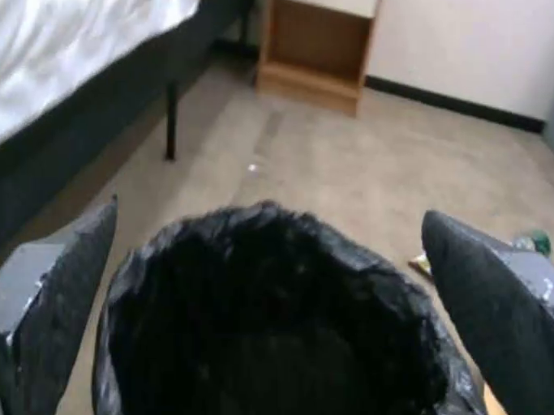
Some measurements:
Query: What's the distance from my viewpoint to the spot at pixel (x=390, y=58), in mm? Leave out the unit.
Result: 1857
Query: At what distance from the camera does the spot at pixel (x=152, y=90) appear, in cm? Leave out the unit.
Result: 75.3
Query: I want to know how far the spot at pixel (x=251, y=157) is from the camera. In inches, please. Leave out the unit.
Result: 45.1
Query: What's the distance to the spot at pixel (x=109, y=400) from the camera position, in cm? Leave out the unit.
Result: 20.8
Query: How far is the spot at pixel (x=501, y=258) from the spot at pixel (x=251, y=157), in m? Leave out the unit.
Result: 1.048
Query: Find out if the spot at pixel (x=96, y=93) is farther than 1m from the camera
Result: no
